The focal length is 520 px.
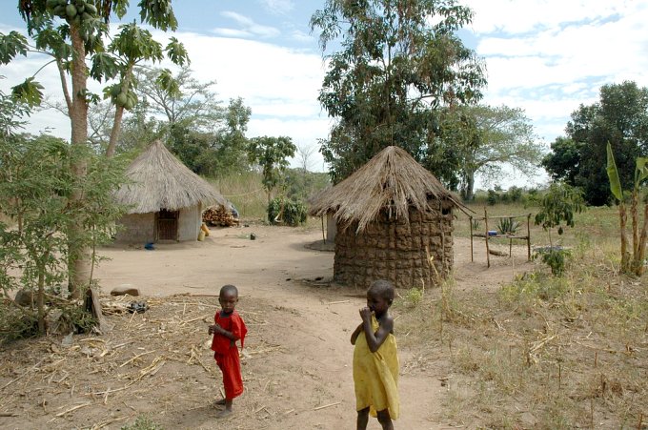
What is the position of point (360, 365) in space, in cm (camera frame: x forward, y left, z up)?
(323, -23, -94)

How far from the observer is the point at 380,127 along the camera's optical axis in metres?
12.0

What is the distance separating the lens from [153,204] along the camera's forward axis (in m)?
15.0

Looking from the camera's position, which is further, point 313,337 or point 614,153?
point 614,153

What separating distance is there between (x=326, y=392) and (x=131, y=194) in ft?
41.1

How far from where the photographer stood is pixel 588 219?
62.2ft

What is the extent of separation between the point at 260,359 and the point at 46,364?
6.40ft

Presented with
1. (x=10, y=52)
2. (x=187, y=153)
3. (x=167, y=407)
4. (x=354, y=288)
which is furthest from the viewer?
(x=187, y=153)

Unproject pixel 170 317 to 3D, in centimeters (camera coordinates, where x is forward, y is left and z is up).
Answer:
(609, 181, -121)

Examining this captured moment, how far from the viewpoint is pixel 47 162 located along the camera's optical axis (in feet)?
16.4

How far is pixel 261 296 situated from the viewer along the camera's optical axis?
27.2 ft

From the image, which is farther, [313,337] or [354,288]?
[354,288]

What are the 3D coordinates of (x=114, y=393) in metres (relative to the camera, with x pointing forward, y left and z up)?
(4.32, 1.74, -1.49)

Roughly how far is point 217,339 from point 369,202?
17.0 ft

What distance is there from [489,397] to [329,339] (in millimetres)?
2175

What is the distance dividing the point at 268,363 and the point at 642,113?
78.3ft

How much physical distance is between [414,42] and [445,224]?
4.90 m

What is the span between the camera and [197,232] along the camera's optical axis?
16984 millimetres

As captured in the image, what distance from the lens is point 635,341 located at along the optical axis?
5.51m

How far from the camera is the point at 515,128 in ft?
113

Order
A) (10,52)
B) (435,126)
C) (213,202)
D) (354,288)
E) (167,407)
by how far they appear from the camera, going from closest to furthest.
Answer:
(167,407), (10,52), (354,288), (435,126), (213,202)

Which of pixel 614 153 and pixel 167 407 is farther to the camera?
pixel 614 153

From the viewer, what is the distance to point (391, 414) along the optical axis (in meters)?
3.15
